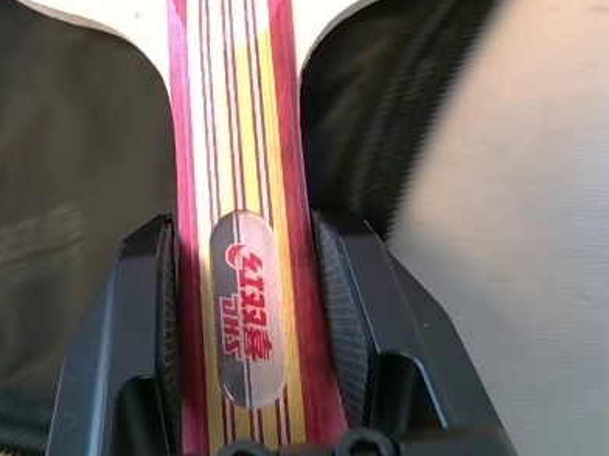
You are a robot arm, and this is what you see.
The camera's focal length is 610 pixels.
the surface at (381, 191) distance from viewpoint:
5.4 in
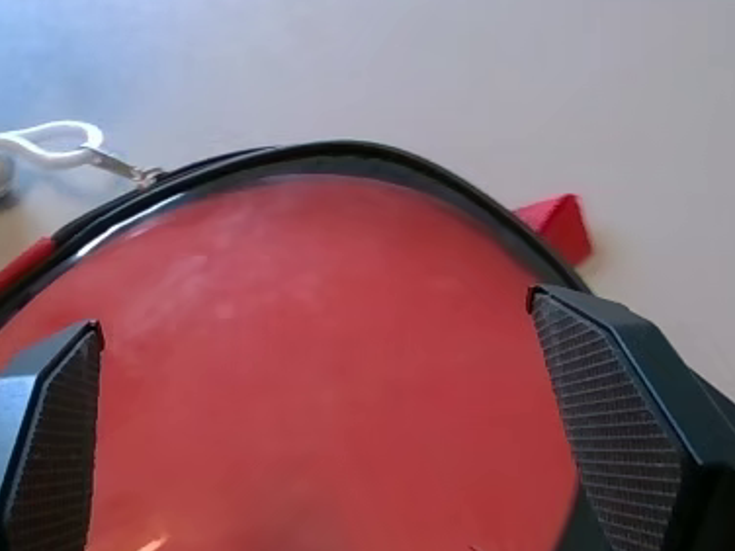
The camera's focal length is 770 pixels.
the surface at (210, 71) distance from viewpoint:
10.3 in
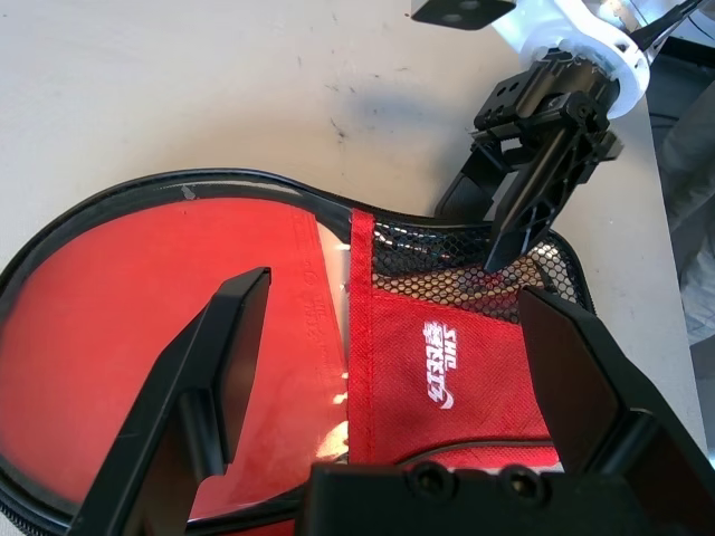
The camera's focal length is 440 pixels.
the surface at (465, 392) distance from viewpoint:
7.7 in
